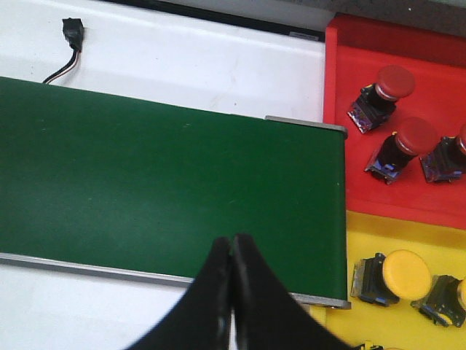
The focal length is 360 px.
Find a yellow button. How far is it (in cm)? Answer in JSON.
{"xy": [406, 275], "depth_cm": 27.8}
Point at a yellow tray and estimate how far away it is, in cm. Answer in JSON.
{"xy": [397, 326], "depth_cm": 33.5}
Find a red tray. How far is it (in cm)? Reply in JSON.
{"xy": [362, 45], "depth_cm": 46.2}
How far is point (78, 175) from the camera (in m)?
0.293
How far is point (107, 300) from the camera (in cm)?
32.1
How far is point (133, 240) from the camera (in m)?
0.277
